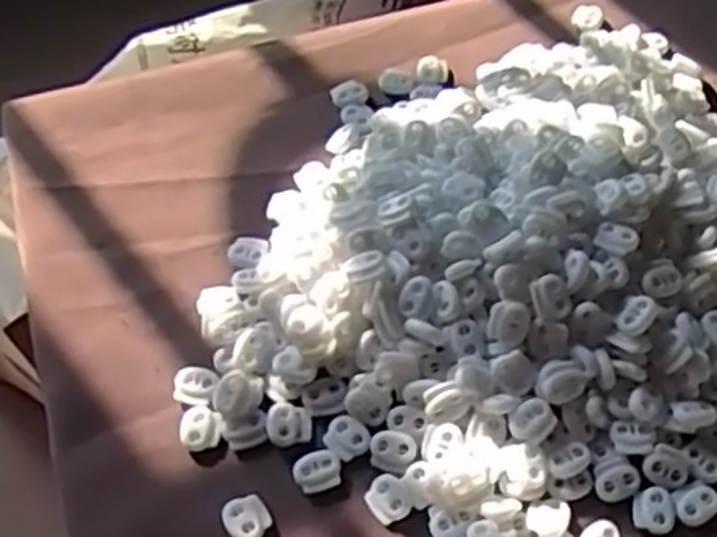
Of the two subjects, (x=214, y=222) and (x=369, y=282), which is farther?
(x=214, y=222)

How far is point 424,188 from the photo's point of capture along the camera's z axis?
0.486m

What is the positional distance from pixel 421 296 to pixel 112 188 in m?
0.205

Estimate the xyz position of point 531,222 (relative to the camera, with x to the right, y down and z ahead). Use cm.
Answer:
(8.7, -2.3, 45.6)

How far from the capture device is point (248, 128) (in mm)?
573

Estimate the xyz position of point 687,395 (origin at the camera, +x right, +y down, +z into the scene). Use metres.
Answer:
(0.161, 0.062, 0.434)

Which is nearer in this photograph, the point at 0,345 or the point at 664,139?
the point at 664,139

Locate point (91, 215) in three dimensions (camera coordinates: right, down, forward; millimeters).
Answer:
(-149, -29, 545)

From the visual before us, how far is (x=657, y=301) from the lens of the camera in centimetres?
44.2

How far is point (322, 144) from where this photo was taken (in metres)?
0.552

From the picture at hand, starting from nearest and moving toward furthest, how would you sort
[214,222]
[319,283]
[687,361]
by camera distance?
1. [687,361]
2. [319,283]
3. [214,222]

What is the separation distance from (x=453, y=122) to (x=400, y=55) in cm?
8.3

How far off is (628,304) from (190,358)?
8.75 inches

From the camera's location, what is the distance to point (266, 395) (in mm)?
465

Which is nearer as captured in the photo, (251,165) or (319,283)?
(319,283)

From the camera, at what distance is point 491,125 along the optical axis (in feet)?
1.719

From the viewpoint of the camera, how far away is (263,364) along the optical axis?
0.469m

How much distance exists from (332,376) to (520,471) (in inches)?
4.19

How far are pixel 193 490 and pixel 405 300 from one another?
13.6cm

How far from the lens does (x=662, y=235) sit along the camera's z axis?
46.2 centimetres

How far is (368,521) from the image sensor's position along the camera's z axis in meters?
0.426

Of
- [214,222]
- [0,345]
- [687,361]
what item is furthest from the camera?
[0,345]

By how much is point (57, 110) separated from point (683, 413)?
40.5 centimetres
